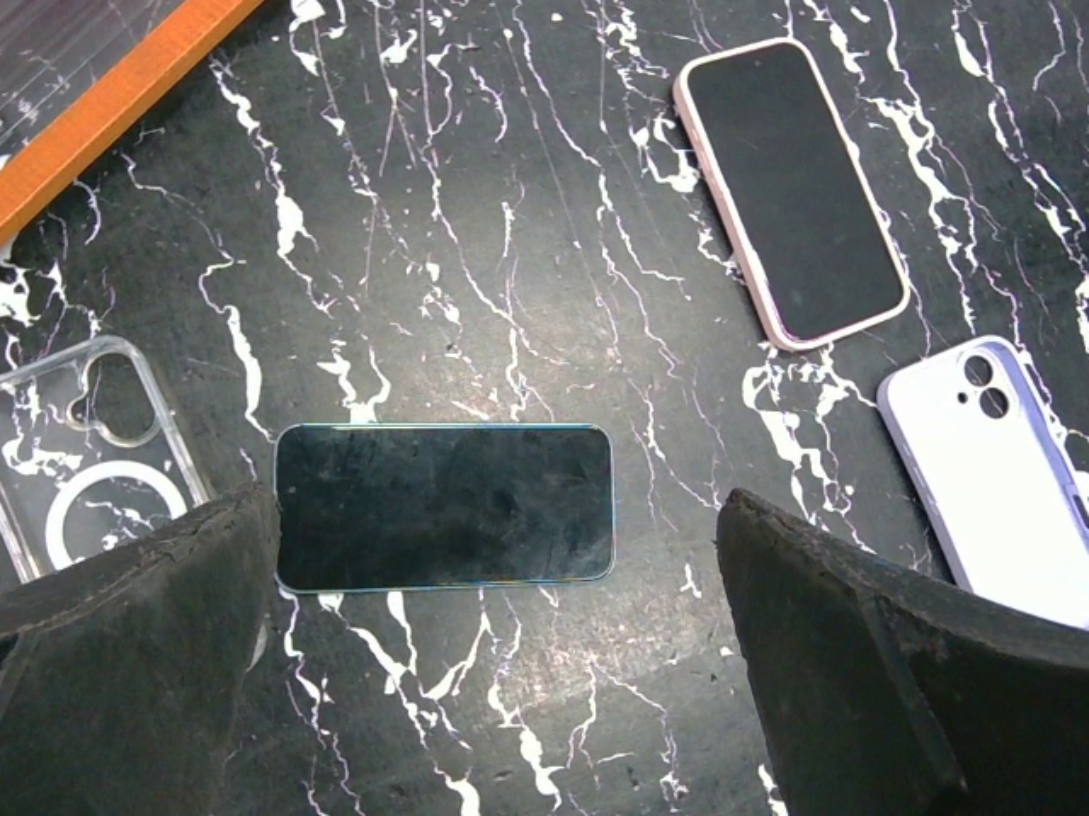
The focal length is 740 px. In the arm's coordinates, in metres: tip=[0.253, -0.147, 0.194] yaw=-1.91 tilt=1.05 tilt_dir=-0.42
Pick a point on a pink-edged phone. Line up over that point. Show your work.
Pink-edged phone: pixel (795, 187)
Spot straight below the gripper: (442, 521)
Gap right in the picture ≈ 0.167 m
Gap up in the picture ≈ 0.162 m
Picture right, in the arm's axes = (cos(yaw), sin(yaw)) = (cos(-1.91), sin(-1.91)) = (-0.333, -0.943)
Picture up, in the arm's axes = (-sin(yaw), cos(yaw)) = (0.943, -0.333)
Move = gap right × picture right + gap up × picture up = 0.167 × (-0.333, -0.943) + 0.162 × (0.943, -0.333) = (0.097, -0.211) m
Target = tip + move = (0.253, -0.147) + (0.097, -0.211) = (0.350, -0.358) m
Length of the move = √(0.097² + (-0.211)²) = 0.232 m
Lined up before the move (within 0.02 m)? 0.232 ≥ 0.02, so no
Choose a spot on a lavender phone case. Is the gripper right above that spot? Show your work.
Lavender phone case: pixel (999, 476)
Spot straight below the gripper: (442, 521)
Gap right in the picture ≈ 0.273 m
Gap up in the picture ≈ 0.023 m
Picture right, in the arm's axes = (cos(yaw), sin(yaw)) = (cos(-1.91), sin(-1.91)) = (-0.333, -0.943)
Picture up, in the arm's axes = (-sin(yaw), cos(yaw)) = (0.943, -0.333)
Move = gap right × picture right + gap up × picture up = 0.273 × (-0.333, -0.943) + 0.023 × (0.943, -0.333) = (-0.069, -0.265) m
Target = tip + move = (0.253, -0.147) + (-0.069, -0.265) = (0.184, -0.412) m
Length of the move = √((-0.069)² + (-0.265)²) = 0.274 m
Lined up (within 0.02 m)? 0.274 ≥ 0.02, so no
